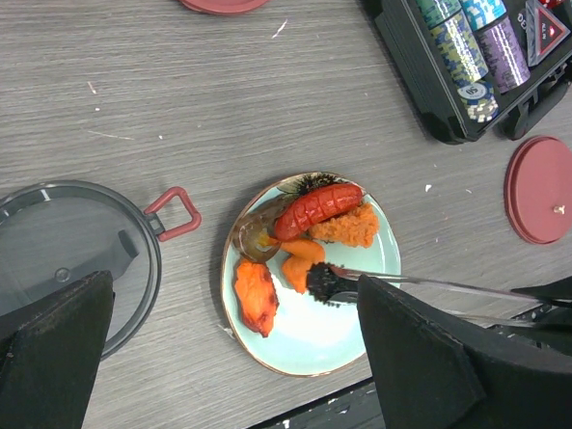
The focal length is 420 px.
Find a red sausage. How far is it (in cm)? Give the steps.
Position in the image: (318, 209)
Edge pixels: (274, 229), (359, 186)
Span in the image = √((359 - 274)² + (229 - 186)²) = 95 px
Physical span ≈ 9.2 cm
Distance from the camera = focal length · physical span / span in the image = 420 · 9.2 / 95 = 40.7 cm
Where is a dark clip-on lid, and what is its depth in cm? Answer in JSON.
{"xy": [54, 262], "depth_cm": 33.5}
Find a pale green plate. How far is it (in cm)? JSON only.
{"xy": [334, 330], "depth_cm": 42.8}
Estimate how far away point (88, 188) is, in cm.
32.5
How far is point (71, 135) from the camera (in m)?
0.337
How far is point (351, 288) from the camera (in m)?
0.376
